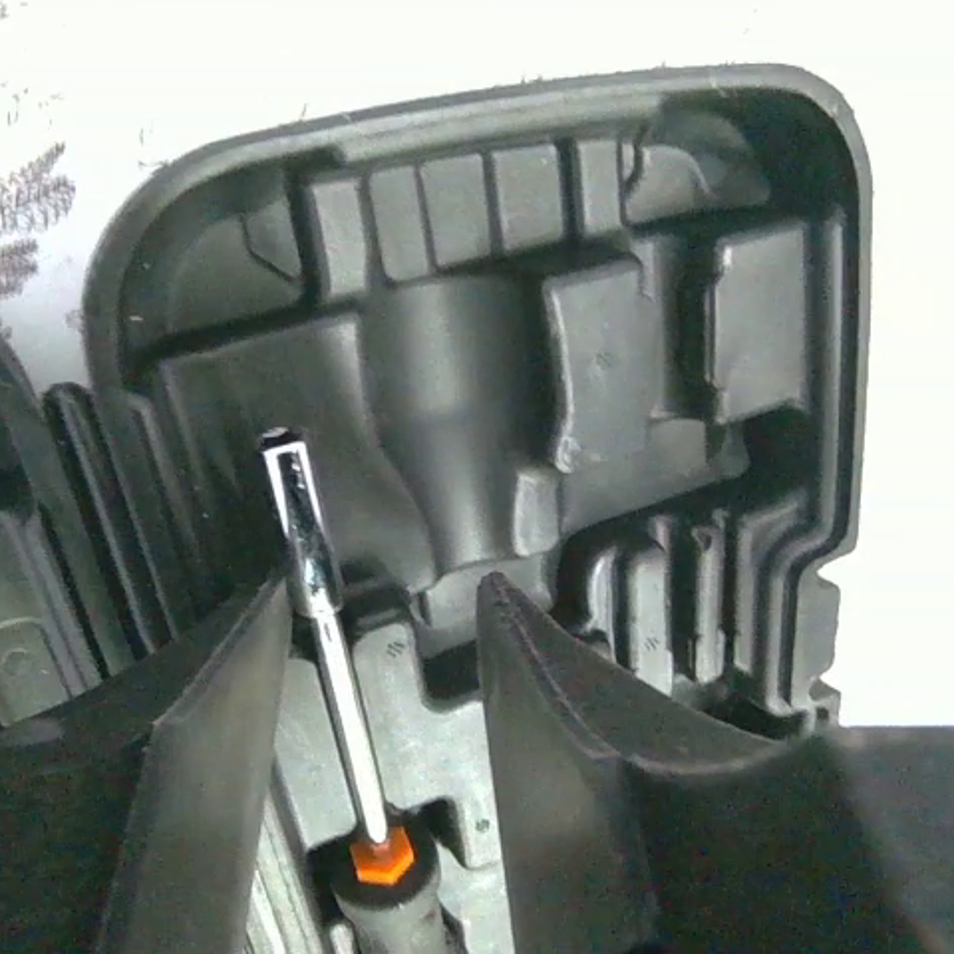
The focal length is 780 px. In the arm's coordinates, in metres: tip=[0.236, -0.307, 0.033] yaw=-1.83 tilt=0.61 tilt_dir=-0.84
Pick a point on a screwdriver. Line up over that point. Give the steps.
Screwdriver: at (386, 889)
Spot straight below the gripper: (379, 584)
Offset right in the picture ~ -0.001 m
Offset up in the picture ~ -0.075 m
Picture right, in the arm's axes = (cos(yaw), sin(yaw)) = (cos(-1.83), sin(-1.83)) = (-0.256, -0.967)
Picture up, in the arm's axes = (-sin(yaw), cos(yaw)) = (0.967, -0.256)
Move = offset right * picture right + offset up * picture up = -0.001 * (-0.256, -0.967) + (-0.075) * (0.967, -0.256) = (-0.072, 0.020) m
Target = tip + move = (0.236, -0.307) + (-0.072, 0.020) = (0.164, -0.287) m
Length of the move = sqrt((-0.072)**2 + 0.020**2) = 0.075 m
Lined up before the move (within 0.02 m)? 0.075 >= 0.02, so no
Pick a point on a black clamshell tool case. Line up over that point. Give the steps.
Black clamshell tool case: at (555, 317)
Spot straight below the gripper: (379, 584)
Offset right in the picture ~ 0.031 m
Offset up in the picture ~ 0.050 m
Picture right, in the arm's axes = (cos(yaw), sin(yaw)) = (cos(-1.83), sin(-1.83)) = (-0.256, -0.967)
Picture up, in the arm's axes = (-sin(yaw), cos(yaw)) = (0.967, -0.256)
Move = offset right * picture right + offset up * picture up = 0.031 * (-0.256, -0.967) + 0.050 * (0.967, -0.256) = (0.040, -0.043) m
Target = tip + move = (0.236, -0.307) + (0.040, -0.043) = (0.276, -0.350) m
Length of the move = sqrt(0.040**2 + (-0.043)**2) = 0.059 m
Lined up before the move (within 0.02 m)? 0.059 >= 0.02, so no
